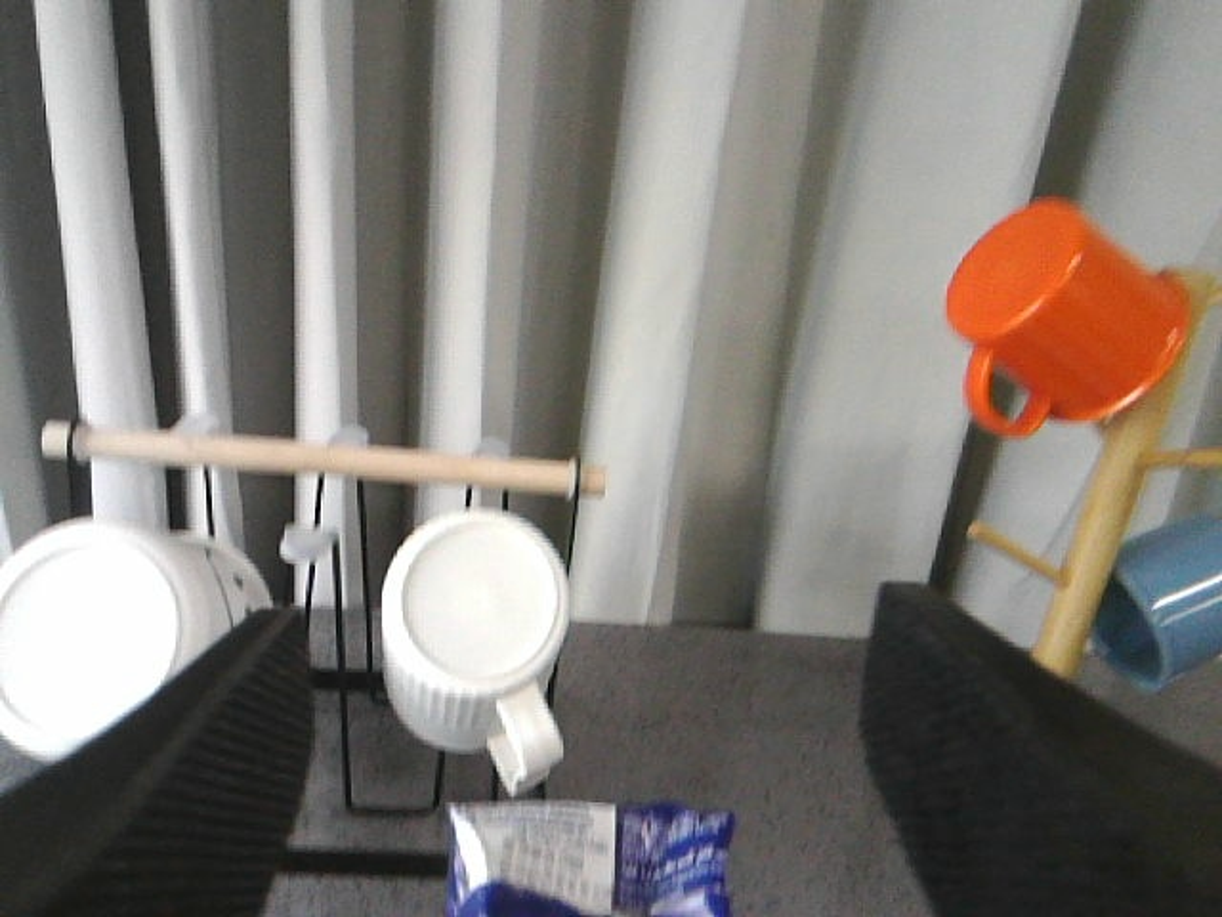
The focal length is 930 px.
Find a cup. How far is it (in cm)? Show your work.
Location: (1062, 316)
Edges: (987, 426), (1114, 245)
Apparent size = sqrt((1114 - 987)^2 + (426 - 245)^2) = 221 px
Real size ≈ 8.5 cm
Depth = focal length * real size / apparent size = 930 * 8.5 / 221 = 35.8 cm
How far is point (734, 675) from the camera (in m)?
0.590
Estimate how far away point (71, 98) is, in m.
0.470
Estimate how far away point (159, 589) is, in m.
0.347
